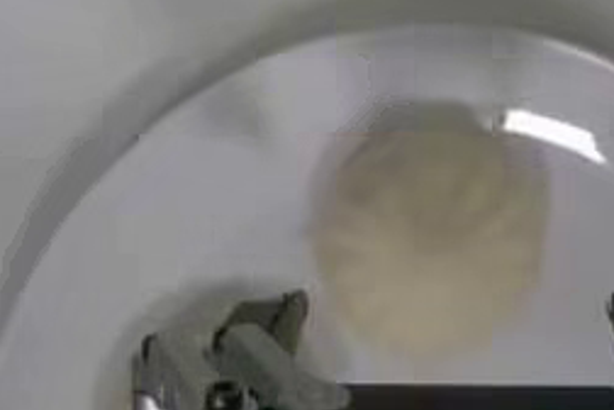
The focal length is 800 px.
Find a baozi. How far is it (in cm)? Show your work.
Position in the image: (432, 230)
Endpoints: (380, 351), (479, 120)
Apparent size = √((479 − 380)² + (351 − 120)²) = 251 px
True size ≈ 8.9 cm
Distance = focal length × true size / apparent size = 800 × 8.9 / 251 = 28.4 cm
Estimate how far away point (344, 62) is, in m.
0.27
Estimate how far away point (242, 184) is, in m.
0.27
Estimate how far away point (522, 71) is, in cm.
28.5
